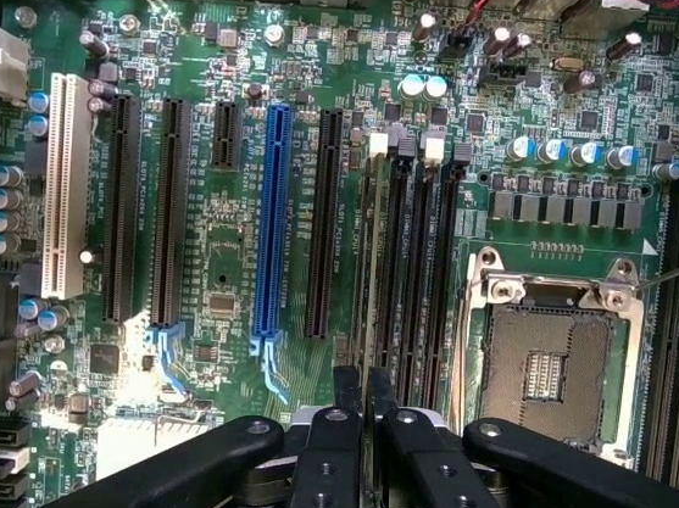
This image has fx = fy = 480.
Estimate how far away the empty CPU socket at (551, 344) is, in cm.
19.9
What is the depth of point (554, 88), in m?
0.19
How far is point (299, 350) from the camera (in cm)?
19.7
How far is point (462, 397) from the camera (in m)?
0.19
